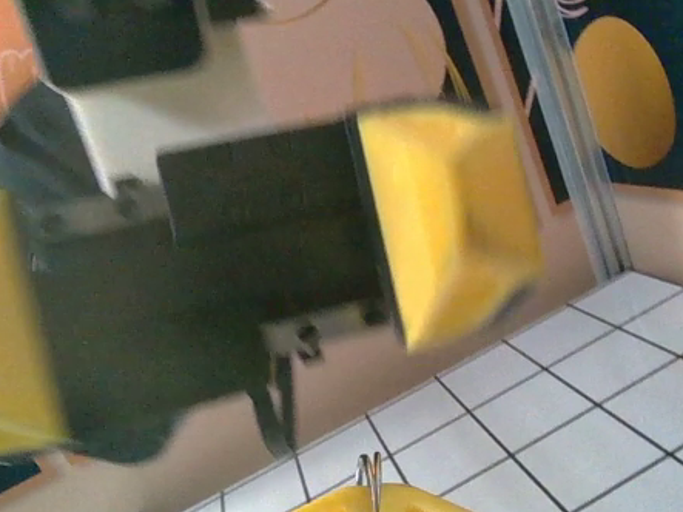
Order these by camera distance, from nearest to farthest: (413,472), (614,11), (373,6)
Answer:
(413,472)
(614,11)
(373,6)

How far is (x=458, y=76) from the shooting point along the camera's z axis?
770 mm

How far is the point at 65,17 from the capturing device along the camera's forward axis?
15.3 cm

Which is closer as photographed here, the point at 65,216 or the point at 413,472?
the point at 65,216

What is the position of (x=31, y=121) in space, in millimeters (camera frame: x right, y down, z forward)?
(-111, -48, 225)

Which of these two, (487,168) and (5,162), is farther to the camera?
(5,162)

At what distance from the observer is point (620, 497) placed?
0.467 meters

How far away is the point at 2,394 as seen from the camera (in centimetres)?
11.0

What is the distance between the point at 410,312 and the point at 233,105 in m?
0.080

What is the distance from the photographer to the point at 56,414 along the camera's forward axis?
14.0cm

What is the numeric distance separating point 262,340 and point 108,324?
40 millimetres

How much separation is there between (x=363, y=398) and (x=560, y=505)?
348 millimetres

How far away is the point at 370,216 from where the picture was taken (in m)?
0.158

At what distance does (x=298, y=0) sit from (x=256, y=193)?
0.617m

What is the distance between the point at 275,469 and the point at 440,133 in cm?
68.7

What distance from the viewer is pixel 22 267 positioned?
0.140m

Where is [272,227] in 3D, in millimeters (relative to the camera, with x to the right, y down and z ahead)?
(-18, -7, 165)

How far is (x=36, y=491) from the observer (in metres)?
0.740

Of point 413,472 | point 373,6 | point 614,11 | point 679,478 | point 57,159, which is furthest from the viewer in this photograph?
point 373,6

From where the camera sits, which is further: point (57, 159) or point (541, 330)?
point (541, 330)

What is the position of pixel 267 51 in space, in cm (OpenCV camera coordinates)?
(-8.4, -23.4, 71.9)

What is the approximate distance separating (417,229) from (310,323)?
0.063m

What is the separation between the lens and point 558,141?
2.634ft
